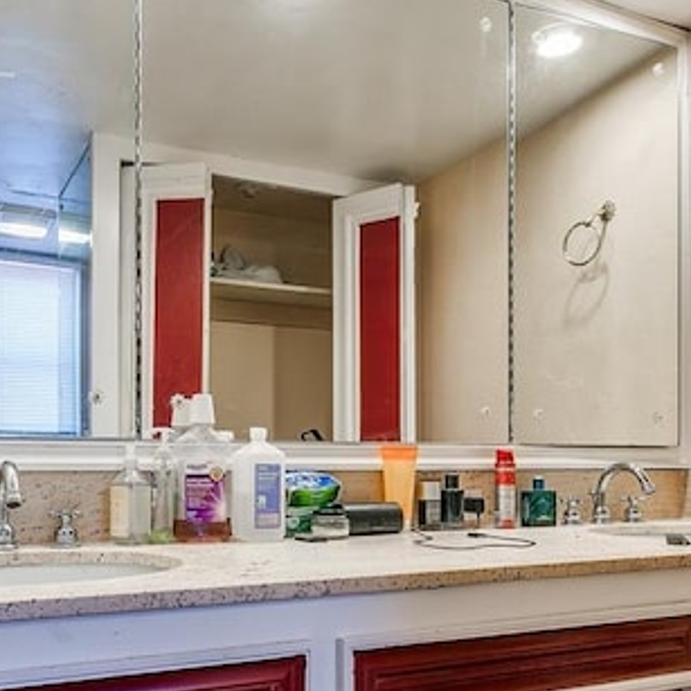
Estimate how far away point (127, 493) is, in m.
1.389
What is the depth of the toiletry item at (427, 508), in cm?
168.3
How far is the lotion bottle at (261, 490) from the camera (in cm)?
143.5
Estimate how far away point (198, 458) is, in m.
1.419
